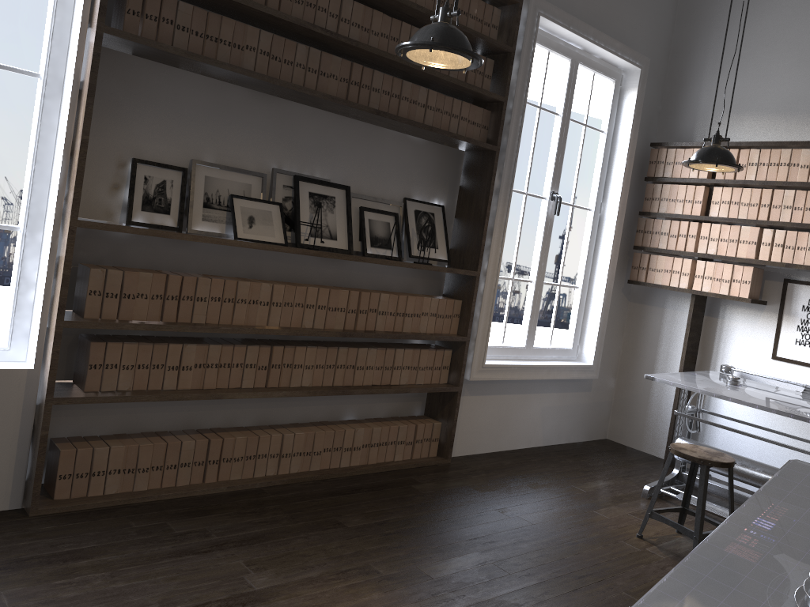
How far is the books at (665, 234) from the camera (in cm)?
542.2
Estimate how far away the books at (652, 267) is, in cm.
547.6
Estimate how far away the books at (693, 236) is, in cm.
525.9
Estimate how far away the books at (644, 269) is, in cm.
552.9
